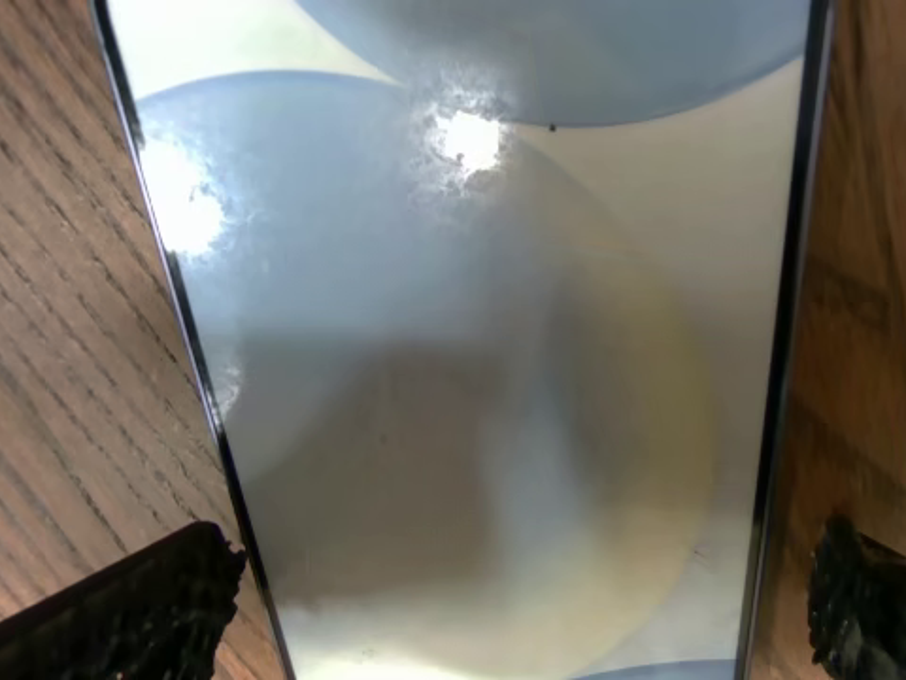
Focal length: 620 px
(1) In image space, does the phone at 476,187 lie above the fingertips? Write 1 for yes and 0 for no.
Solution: 1
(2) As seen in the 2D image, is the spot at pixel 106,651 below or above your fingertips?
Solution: below
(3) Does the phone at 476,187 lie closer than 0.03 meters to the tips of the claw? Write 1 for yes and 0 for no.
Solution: 0
